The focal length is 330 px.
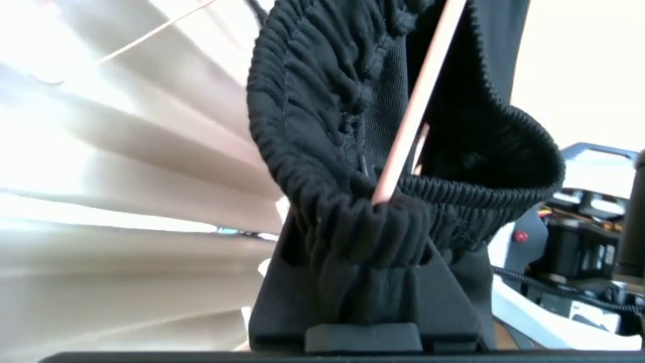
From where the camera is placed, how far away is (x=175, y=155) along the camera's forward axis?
790 mm

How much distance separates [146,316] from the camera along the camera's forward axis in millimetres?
758

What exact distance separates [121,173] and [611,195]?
1.18 metres

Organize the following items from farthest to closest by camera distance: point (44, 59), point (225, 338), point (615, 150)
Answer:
point (225, 338), point (615, 150), point (44, 59)

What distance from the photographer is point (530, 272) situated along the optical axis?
1001mm

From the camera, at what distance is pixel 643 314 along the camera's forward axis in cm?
90.4

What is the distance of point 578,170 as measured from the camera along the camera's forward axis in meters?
0.87

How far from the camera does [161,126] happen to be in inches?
27.85

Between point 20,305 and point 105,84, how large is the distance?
1.302 feet

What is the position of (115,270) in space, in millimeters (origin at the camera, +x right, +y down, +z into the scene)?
(-431, 191, 693)

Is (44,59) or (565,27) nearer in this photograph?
(44,59)

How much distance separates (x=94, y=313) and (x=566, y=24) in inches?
67.03

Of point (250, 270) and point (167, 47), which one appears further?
point (250, 270)

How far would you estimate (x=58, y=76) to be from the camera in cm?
51.9

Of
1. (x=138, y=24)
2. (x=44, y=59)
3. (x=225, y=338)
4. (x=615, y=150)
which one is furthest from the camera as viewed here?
(x=225, y=338)

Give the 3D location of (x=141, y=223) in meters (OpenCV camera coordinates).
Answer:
(-0.393, 0.094, 0.726)

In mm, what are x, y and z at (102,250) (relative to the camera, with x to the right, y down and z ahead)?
(-433, 140, 654)

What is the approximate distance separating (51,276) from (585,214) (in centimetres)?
125.4

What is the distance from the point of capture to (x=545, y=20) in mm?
1239

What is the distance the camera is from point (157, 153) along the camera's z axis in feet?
2.44

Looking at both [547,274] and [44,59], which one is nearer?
[44,59]

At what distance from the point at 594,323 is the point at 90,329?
131.2cm

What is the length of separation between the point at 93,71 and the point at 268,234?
2.546ft
